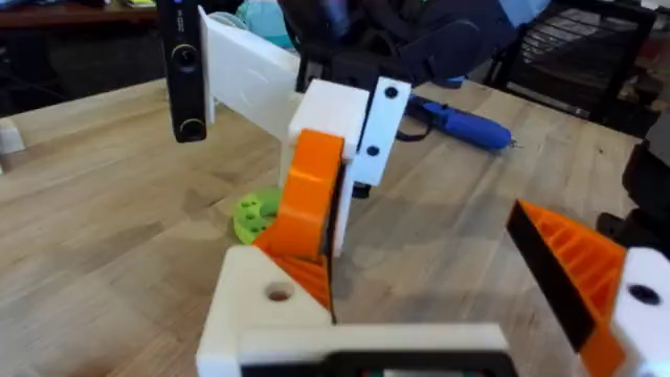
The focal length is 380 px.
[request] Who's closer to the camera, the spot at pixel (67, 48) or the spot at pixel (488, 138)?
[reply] The spot at pixel (488, 138)
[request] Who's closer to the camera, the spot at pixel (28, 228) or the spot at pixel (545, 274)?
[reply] The spot at pixel (545, 274)
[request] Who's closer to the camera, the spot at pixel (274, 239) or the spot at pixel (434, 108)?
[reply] The spot at pixel (274, 239)
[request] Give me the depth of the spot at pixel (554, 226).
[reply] 14.3cm
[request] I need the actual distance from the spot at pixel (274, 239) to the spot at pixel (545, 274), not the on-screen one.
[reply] 10.2cm
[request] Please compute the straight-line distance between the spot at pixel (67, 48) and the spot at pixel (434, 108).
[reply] 324.8cm
